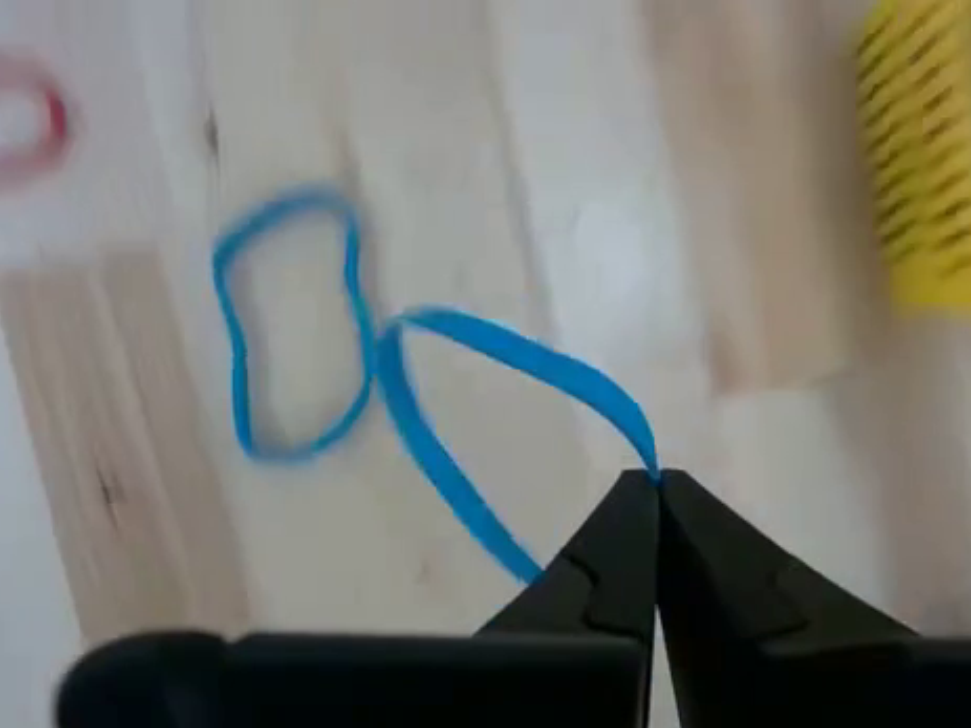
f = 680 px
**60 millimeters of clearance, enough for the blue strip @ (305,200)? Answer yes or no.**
yes

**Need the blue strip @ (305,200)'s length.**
approximately 69 millimeters

